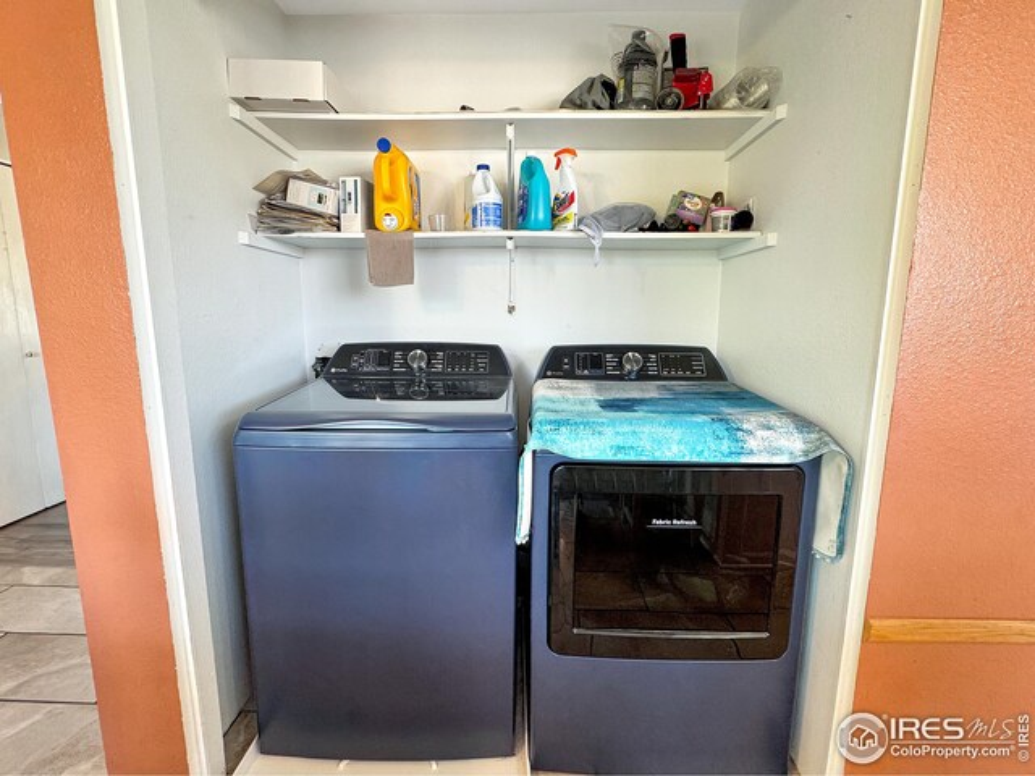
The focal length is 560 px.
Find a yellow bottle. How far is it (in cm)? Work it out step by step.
Pixel: (395, 189)
Endpoints: (387, 138), (401, 230)
Apparent size = sqrt((401 - 387)**2 + (230 - 138)**2) = 93 px
Actual size ~ 28.4 cm
Distance = focal length * actual size / apparent size = 560 * 28.4 / 93 = 171.0 cm
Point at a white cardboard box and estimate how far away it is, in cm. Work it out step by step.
Pixel: (283, 86)
Endpoints: (227, 78), (337, 91)
Apparent size = sqrt((337 - 227)**2 + (91 - 78)**2) = 111 px
Actual size ~ 31.0 cm
Distance = focal length * actual size / apparent size = 560 * 31.0 / 111 = 156.4 cm
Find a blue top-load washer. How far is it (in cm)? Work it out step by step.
Pixel: (384, 556)
Endpoints: (377, 757), (393, 343)
Apparent size = sqrt((393 - 377)**2 + (757 - 343)**2) = 414 px
Actual size ~ 105.9 cm
Distance = focal length * actual size / apparent size = 560 * 105.9 / 414 = 143.2 cm
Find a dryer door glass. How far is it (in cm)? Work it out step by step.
Pixel: (673, 561)
Endpoints: (550, 568), (796, 555)
Apparent size = sqrt((796 - 550)**2 + (568 - 555)**2) = 246 px
Actual size ~ 62.5 cm
Distance = focal length * actual size / apparent size = 560 * 62.5 / 246 = 142.3 cm
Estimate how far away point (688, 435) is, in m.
1.346
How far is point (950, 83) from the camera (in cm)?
111.2
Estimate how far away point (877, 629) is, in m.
1.293
